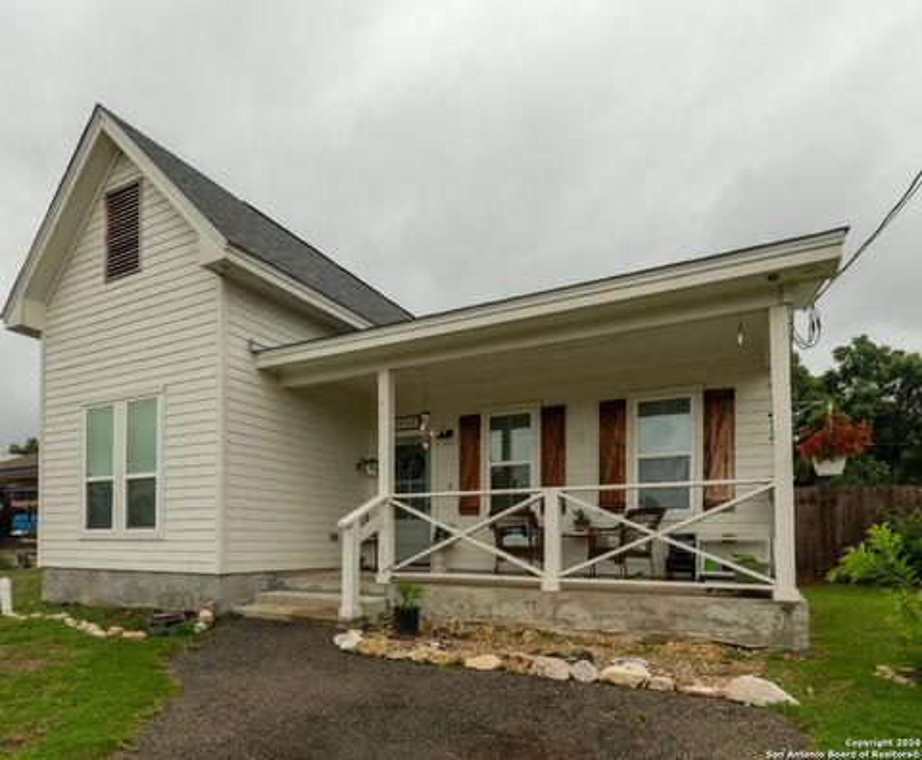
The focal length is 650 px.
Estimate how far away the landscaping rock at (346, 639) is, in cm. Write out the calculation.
Edges: (332, 639), (362, 639)
Physical span ≈ 27.4 cm
Apparent span = 362 - 332 = 30 px
Distance from the camera = focal length · physical span / apparent span = 650 · 27.4 / 30 = 593.7 cm
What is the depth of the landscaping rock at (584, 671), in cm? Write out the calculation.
Edges: (569, 671), (599, 672)
Physical span ≈ 21.5 cm
Apparent span = √((599 - 569)² + (672 - 671)²) = 30 px
Distance from the camera = focal length · physical span / apparent span = 650 · 21.5 / 30 = 465.8 cm
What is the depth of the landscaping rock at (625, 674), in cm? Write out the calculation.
Edges: (600, 671), (650, 679)
Physical span ≈ 35.8 cm
Apparent span = √((650 - 600)² + (679 - 671)²) = 51 px
Distance from the camera = focal length · physical span / apparent span = 650 · 35.8 / 51 = 456.3 cm
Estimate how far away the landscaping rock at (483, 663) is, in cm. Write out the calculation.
Edges: (464, 662), (502, 662)
Physical span ≈ 30.2 cm
Apparent span = 502 - 464 = 38 px
Distance from the camera = focal length · physical span / apparent span = 650 · 30.2 / 38 = 516.6 cm
